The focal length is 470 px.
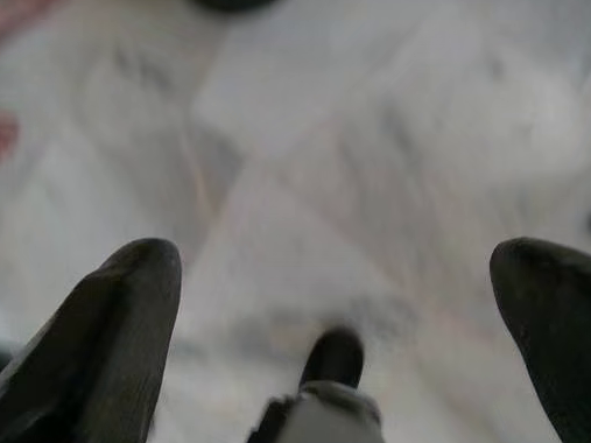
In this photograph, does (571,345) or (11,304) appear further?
(11,304)

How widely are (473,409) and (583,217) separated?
0.298 m

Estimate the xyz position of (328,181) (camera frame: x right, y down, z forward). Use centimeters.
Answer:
(4.7, -5.8, 69.3)

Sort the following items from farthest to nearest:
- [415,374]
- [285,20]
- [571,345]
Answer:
[285,20]
[415,374]
[571,345]

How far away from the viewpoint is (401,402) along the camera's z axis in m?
0.631

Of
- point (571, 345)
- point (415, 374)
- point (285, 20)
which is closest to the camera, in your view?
point (571, 345)

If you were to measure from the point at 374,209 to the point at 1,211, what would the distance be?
62.0 centimetres

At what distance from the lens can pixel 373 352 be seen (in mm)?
644

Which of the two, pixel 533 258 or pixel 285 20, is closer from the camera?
pixel 533 258

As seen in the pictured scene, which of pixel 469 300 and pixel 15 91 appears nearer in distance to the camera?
pixel 469 300

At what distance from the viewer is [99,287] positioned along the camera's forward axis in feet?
0.234

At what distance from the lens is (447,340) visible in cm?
64.1

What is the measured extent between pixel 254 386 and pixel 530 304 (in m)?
0.606

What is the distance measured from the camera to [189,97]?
759 mm

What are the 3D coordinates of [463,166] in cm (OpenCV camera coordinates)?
(23.7, -7.8, 68.1)

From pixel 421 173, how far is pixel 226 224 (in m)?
0.291

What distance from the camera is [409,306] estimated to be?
65.2 cm

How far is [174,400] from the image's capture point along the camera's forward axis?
0.653 meters

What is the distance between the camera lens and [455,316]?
0.646 meters

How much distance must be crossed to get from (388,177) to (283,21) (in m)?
0.323

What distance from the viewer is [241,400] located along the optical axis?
2.116 ft

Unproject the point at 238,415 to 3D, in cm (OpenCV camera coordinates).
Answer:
(-7.9, 26.6, 64.1)

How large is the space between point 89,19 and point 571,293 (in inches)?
37.09
